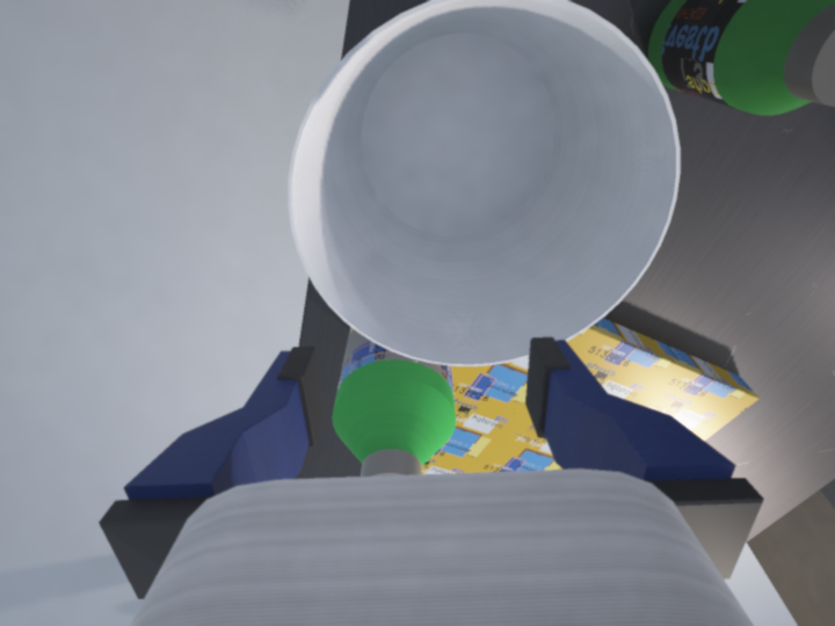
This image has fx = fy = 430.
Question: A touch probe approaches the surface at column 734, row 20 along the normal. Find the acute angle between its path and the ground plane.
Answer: 1 deg

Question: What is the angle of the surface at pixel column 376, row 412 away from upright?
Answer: 38 deg

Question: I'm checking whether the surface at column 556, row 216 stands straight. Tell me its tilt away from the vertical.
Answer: 11 deg

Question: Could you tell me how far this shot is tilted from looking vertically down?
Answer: 35 deg

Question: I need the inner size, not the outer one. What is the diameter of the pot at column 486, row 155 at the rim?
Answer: 5.2 inches

